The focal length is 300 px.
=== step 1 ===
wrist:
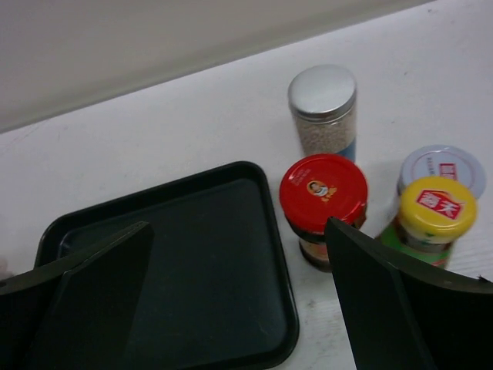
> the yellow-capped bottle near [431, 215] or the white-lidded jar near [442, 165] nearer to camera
The yellow-capped bottle, by the look of it.
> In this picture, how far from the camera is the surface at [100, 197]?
That's 18.7 inches.
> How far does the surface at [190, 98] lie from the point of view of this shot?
Roughly 20.9 inches.
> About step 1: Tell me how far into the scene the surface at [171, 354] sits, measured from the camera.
Estimated at 13.0 inches.
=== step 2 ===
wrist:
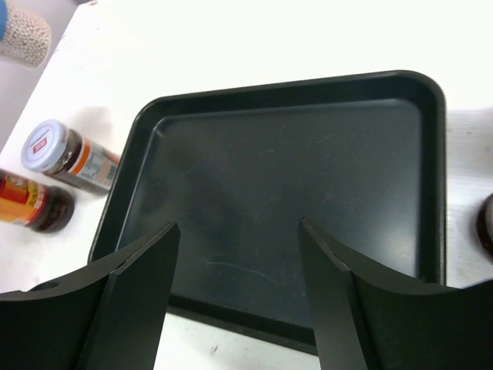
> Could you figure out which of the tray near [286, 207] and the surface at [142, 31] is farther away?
The surface at [142, 31], by depth.
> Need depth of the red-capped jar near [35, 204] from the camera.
I'd estimate 14.6 inches.
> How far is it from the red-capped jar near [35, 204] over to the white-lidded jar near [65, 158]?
roughly 3.6 inches
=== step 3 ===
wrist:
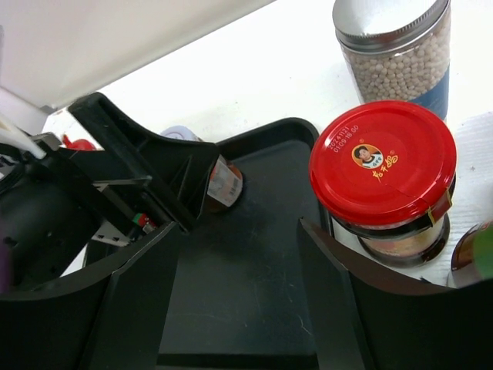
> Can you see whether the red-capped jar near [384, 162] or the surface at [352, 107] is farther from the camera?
It's the surface at [352, 107].
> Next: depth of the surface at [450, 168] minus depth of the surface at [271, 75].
Estimated -10.7 inches.
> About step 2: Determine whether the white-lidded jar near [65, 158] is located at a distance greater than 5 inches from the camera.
Yep
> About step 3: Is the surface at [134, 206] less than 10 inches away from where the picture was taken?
Yep
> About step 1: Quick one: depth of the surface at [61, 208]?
19.2 inches or so.
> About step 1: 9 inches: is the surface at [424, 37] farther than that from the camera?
Yep
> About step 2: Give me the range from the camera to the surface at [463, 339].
Somewhere near 1.6 inches.
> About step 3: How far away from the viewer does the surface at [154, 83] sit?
Approximately 21.3 inches.
